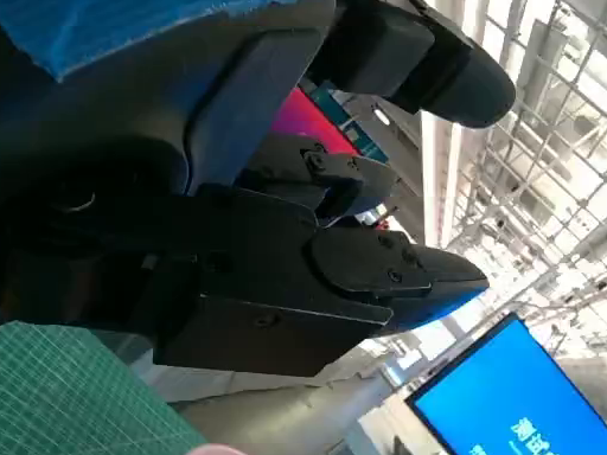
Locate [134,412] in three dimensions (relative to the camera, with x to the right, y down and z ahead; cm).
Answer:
(-15.0, 16.5, 41.4)

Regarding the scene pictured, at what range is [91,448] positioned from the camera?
0.337 m

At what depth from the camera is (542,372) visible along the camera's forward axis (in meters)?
1.003

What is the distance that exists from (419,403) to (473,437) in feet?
0.471

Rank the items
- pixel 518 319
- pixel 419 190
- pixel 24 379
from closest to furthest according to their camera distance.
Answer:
pixel 24 379 → pixel 518 319 → pixel 419 190

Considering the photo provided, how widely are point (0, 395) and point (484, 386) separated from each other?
0.954 m

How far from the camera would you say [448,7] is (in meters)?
3.278

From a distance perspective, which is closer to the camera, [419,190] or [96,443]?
[96,443]

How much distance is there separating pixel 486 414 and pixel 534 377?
13.4 centimetres

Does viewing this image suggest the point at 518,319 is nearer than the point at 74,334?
No

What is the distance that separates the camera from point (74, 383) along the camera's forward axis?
37.1cm

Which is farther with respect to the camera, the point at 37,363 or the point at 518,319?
the point at 518,319

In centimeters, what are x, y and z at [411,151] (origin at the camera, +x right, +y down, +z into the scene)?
(100.3, -70.5, 427.7)

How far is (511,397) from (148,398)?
85.0 cm

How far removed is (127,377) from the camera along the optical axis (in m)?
0.445

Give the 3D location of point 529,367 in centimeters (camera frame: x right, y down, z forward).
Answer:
(50.3, 31.3, 100.4)

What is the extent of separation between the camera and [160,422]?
1.440 ft

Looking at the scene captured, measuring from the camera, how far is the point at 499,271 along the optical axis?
4.529 metres

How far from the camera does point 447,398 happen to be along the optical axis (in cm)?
100.6

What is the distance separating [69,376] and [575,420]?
105.2 centimetres

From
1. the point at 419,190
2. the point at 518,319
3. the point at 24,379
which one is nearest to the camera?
the point at 24,379

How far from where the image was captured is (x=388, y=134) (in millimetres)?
4296

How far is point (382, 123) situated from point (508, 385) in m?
3.564
